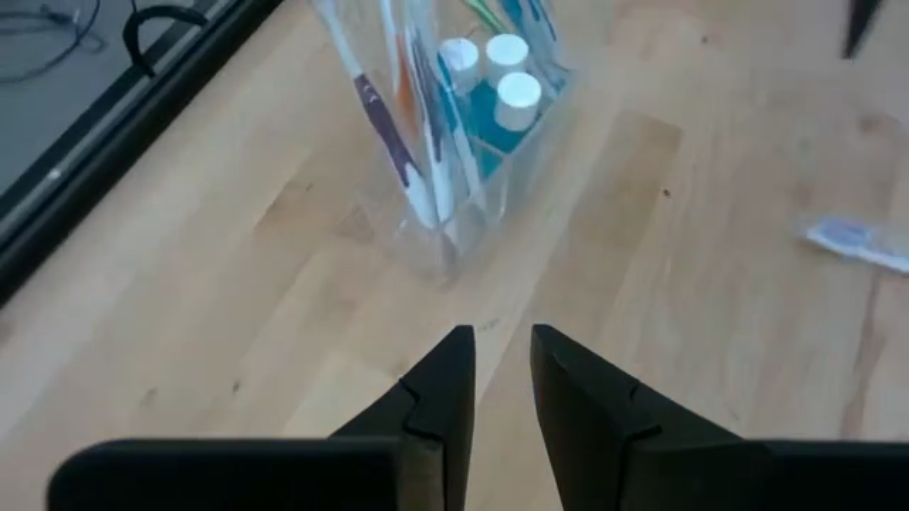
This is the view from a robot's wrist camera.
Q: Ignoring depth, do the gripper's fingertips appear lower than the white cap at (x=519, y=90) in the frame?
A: yes
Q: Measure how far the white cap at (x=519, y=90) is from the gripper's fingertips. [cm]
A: 16.0
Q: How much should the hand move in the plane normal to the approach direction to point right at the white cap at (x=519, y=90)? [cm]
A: right: 2.0 / up: 5.7
